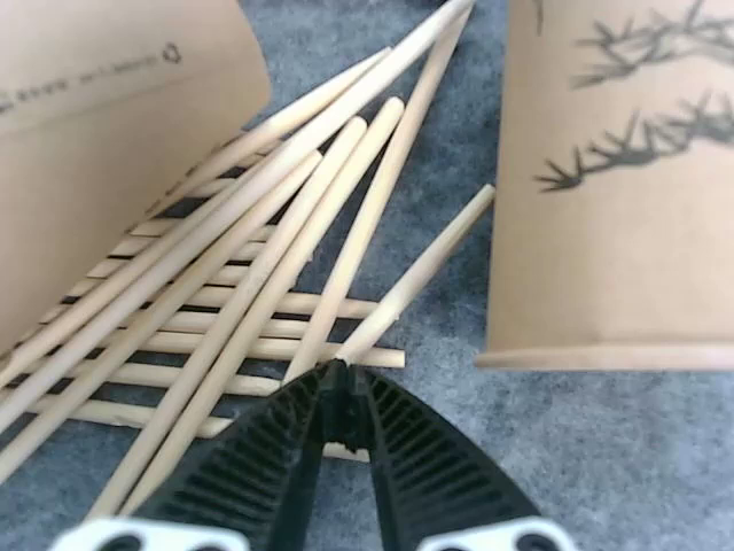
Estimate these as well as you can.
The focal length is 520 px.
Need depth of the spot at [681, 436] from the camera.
12.7 centimeters

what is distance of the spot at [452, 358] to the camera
13.3 centimeters

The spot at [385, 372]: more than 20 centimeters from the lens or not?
No

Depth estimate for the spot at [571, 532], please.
12.4 centimeters

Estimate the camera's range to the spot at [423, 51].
14.4 centimeters

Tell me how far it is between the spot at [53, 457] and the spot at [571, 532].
13.5 centimeters

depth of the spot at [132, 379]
13.6 centimeters

